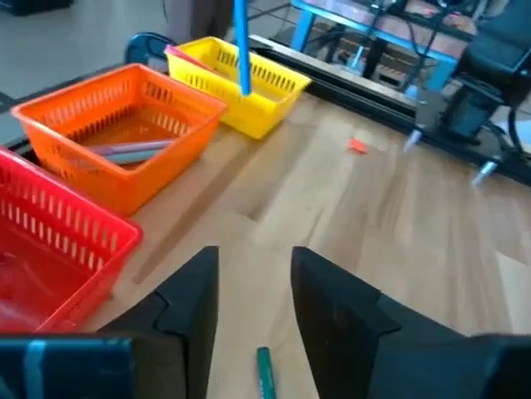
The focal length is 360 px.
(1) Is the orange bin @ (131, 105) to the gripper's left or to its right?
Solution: left
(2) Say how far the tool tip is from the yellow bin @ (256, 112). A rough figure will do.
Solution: approximately 31cm
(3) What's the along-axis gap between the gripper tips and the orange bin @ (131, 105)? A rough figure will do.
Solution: approximately 29cm
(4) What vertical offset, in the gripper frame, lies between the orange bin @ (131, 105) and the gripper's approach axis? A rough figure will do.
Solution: 2cm up
